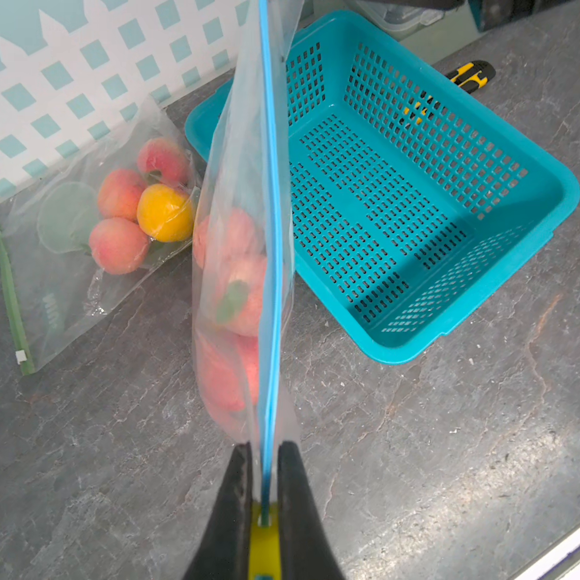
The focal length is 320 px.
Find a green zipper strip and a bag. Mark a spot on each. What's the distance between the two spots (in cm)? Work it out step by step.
Green zipper strip: pixel (18, 333), depth ≈ 43.2 cm
Bag: pixel (76, 250), depth ≈ 46.9 cm
Offset across the image ≈ 12.0 cm
Depth offset = 46.9 − 43.2 = 3.7 cm
Straight-line distance = √(offset across the image² + depth offset²) = √(12.0² + 3.7²) = 12.6 cm
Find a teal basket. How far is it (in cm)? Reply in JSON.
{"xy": [430, 198], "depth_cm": 43.4}
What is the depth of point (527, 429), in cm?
34.1
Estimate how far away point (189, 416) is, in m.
0.38
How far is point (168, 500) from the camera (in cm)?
35.8
